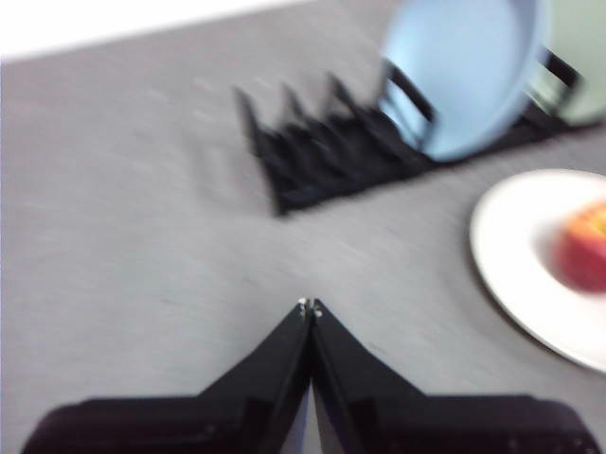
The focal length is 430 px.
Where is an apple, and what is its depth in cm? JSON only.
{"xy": [581, 245], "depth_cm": 33.7}
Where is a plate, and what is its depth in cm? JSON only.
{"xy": [518, 217], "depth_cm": 41.9}
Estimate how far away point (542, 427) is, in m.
0.053
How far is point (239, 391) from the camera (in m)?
0.080
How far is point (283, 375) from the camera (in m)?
0.086
